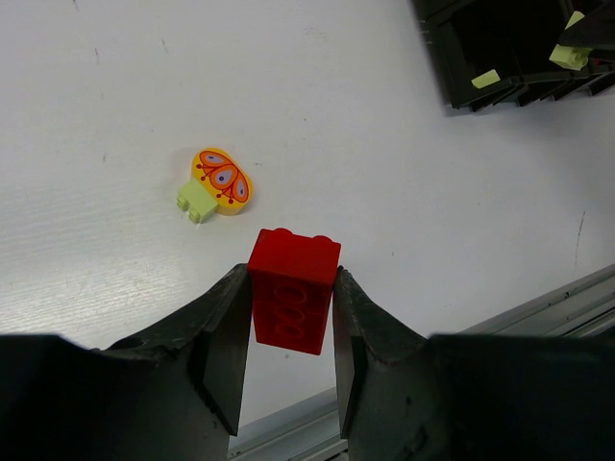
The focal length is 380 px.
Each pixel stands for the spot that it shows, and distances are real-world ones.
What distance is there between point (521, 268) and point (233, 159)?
0.384 metres

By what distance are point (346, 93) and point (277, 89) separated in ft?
0.276

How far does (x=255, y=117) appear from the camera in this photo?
399mm

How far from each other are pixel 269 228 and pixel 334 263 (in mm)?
257

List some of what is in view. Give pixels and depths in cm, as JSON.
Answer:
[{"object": "red brick", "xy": [294, 279], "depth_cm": 13.6}, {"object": "loose green brick", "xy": [196, 201], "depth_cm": 33.4}]

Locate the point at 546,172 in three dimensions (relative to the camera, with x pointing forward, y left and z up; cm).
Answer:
(53.0, -33.8, 8.7)

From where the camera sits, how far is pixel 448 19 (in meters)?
0.455

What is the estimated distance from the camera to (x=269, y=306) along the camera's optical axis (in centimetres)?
15.4

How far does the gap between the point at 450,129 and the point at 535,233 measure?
0.183 meters

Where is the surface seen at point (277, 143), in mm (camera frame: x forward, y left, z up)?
(402, 32, 96)

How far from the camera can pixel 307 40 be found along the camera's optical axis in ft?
1.435

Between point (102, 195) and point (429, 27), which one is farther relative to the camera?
point (429, 27)

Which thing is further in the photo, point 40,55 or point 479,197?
point 479,197

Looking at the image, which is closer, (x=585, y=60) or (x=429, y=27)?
(x=585, y=60)

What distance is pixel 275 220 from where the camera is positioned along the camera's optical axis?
38.6 centimetres

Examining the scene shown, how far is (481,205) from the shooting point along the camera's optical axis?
48.0cm

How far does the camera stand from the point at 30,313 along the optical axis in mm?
305

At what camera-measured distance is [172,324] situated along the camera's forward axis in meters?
0.087
